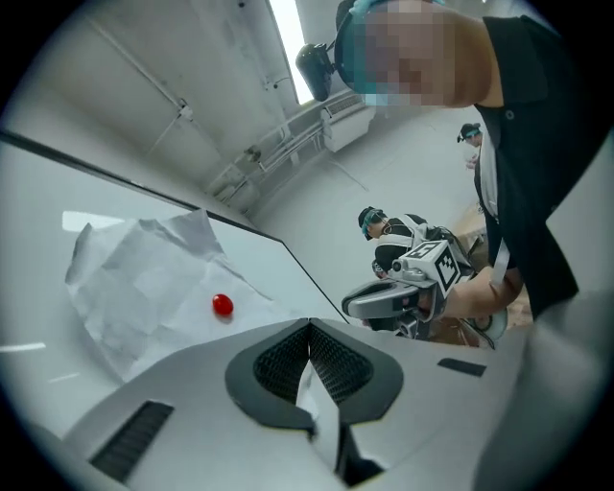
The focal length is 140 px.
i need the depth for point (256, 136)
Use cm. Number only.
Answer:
151.8
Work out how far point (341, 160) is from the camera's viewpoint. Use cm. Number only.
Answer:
234.9
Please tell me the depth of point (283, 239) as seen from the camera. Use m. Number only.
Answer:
2.289
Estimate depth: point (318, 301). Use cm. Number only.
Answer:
50.3
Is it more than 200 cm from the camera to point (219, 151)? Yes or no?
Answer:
no
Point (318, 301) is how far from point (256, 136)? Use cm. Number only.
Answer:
199.7
